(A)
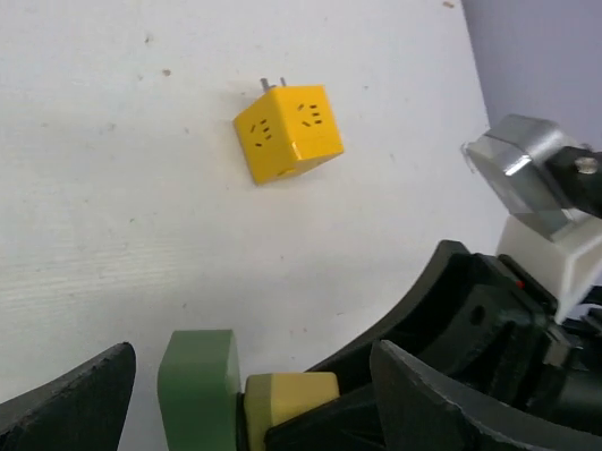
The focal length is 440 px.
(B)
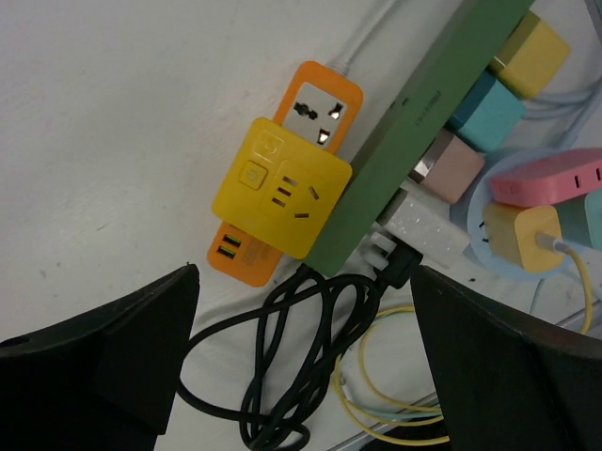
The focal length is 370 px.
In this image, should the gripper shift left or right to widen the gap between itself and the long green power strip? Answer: left
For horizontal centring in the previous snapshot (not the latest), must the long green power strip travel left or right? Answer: right
